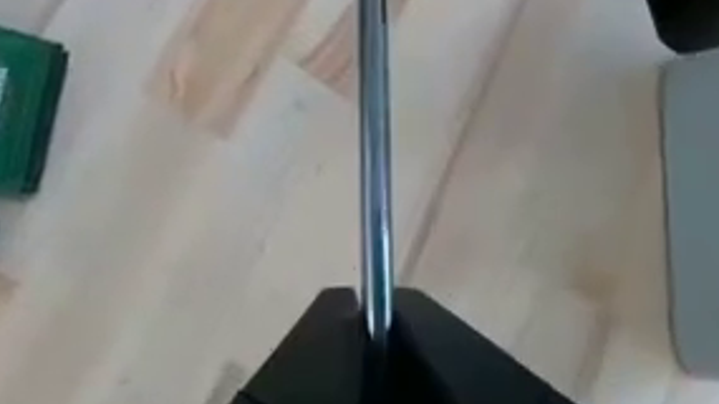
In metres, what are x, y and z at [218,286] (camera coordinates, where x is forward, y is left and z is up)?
(0.340, 0.059, -0.035)

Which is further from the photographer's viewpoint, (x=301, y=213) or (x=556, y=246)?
(x=556, y=246)

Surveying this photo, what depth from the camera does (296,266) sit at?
35.6cm

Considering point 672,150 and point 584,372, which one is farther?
point 672,150

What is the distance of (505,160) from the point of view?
413 mm

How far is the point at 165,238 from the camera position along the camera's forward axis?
1.092 feet

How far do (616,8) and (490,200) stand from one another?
0.141 meters

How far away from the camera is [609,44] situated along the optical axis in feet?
1.486

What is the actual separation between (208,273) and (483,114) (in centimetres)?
16.0

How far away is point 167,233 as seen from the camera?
1.095ft

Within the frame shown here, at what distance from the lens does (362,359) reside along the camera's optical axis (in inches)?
3.34

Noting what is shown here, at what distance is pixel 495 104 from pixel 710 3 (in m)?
0.241

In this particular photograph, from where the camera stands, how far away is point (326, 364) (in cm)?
8.1

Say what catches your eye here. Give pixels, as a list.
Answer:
- spoon [369, 49]

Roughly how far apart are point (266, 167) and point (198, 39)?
0.063 meters

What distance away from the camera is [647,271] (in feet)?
1.453

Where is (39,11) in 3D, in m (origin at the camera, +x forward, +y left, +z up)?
(0.321, 0.129, 0.076)

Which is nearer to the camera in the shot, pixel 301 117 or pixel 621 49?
pixel 301 117
